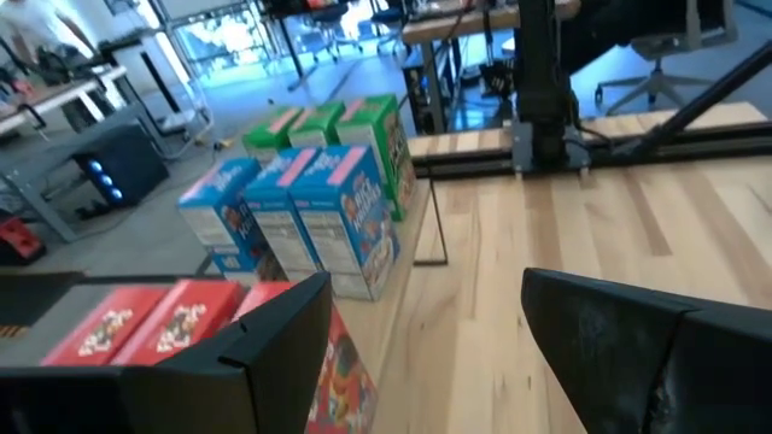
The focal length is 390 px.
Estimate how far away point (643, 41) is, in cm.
215.4
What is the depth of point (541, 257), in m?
0.546
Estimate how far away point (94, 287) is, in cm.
223.0
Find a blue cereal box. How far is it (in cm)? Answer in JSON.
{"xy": [335, 192], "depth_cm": 28.4}
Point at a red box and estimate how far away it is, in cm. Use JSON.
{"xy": [100, 335], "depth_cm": 21.1}
